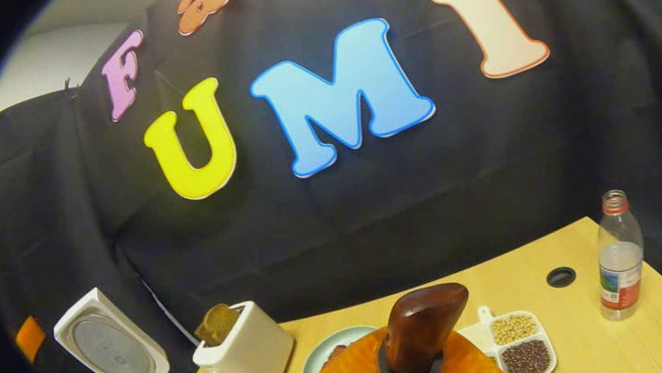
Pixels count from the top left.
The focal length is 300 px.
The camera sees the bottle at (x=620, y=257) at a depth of 18.4 centimeters.
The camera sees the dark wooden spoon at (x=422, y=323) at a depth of 8.6 centimeters.
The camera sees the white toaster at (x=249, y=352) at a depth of 45.9 centimeters.
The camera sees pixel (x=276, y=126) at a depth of 64.0 centimeters.
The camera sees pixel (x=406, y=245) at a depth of 61.7 centimeters.
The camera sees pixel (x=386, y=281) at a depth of 65.8 centimeters.
